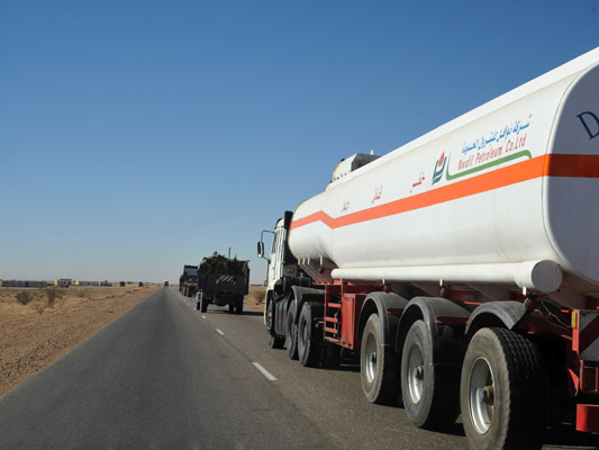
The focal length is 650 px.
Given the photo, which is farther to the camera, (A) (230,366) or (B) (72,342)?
(B) (72,342)

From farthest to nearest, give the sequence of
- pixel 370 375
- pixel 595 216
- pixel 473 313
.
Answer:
1. pixel 370 375
2. pixel 473 313
3. pixel 595 216

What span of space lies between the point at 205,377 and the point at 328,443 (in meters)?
4.59

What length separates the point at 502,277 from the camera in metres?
5.78

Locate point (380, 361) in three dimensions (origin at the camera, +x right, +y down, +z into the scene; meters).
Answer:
(1.03, 1.74, 8.20)

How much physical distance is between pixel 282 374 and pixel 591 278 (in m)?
6.82

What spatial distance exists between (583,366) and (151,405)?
515 centimetres

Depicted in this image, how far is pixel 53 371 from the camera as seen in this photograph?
10969 mm

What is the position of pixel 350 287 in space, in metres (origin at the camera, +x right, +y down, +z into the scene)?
(0.84, 1.03, 10.66)

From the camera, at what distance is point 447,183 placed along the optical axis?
22.7 ft

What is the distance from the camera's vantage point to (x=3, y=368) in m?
12.0

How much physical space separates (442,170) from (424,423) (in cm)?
274

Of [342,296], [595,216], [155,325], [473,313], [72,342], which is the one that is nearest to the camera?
[595,216]

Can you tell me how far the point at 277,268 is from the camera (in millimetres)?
16979

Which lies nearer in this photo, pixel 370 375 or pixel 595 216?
pixel 595 216

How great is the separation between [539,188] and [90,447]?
14.9ft

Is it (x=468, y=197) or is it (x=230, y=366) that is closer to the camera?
(x=468, y=197)

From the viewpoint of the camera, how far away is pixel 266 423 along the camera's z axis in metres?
6.96

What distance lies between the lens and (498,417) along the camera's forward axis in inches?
207

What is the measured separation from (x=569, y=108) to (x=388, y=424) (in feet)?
12.9

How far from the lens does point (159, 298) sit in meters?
54.7

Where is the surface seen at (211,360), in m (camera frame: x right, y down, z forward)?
(-1.70, 2.62, 12.53)

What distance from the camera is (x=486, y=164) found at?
240 inches
